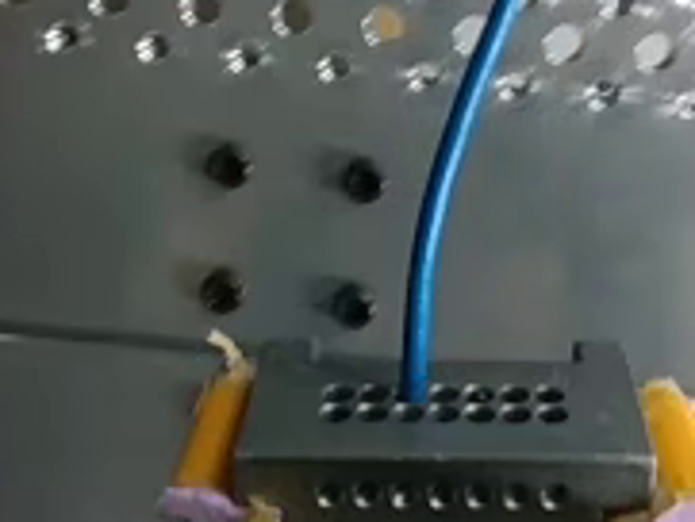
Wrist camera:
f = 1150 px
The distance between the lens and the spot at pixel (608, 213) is 25.8 centimeters.
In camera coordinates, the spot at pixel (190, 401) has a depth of 28.0 centimeters.
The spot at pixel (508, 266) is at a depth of 26.4 centimeters.
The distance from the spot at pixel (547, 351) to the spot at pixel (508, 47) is 7.2 centimeters.
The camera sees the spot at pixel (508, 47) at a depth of 25.0 centimeters.
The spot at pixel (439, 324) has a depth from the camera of 26.9 centimeters.
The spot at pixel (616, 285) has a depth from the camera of 26.3 centimeters.
